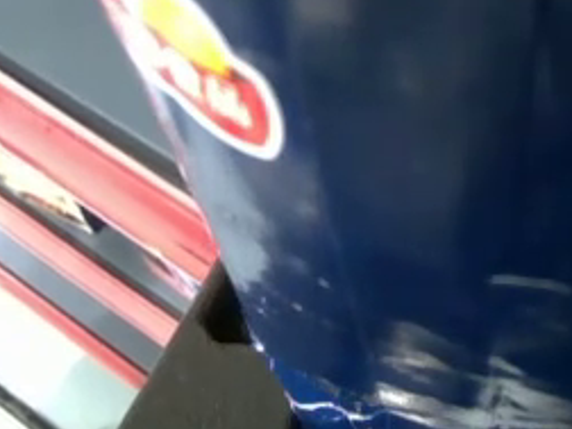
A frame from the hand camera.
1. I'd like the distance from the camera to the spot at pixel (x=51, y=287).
around 123.0 cm
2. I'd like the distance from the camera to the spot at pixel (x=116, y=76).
around 35.1 cm
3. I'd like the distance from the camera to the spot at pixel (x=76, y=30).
around 36.8 cm
